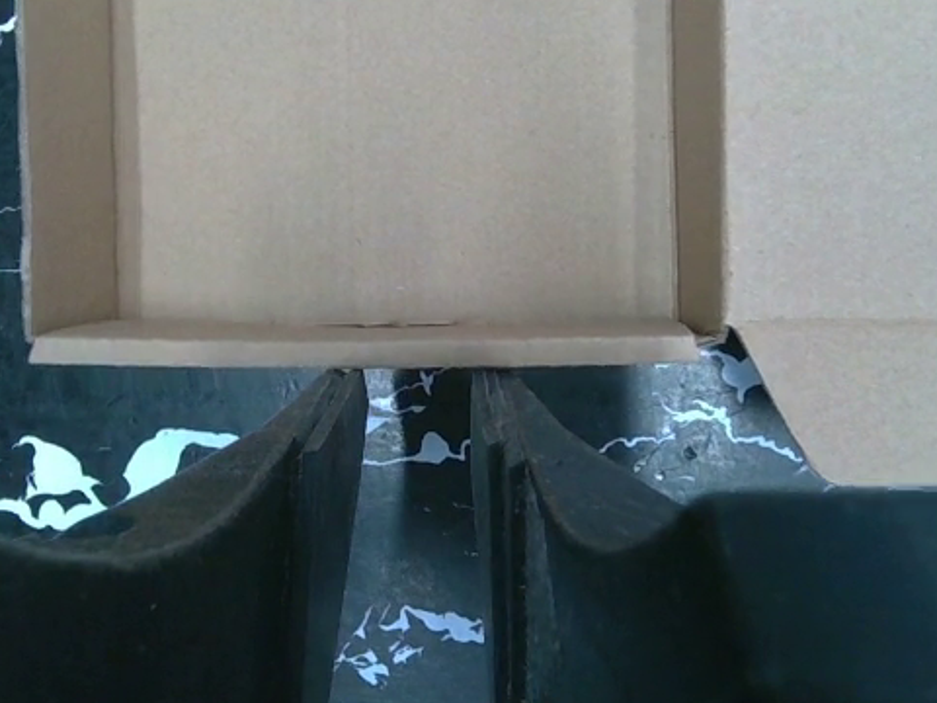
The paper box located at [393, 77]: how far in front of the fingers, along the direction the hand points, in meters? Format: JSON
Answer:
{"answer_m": 0.065}
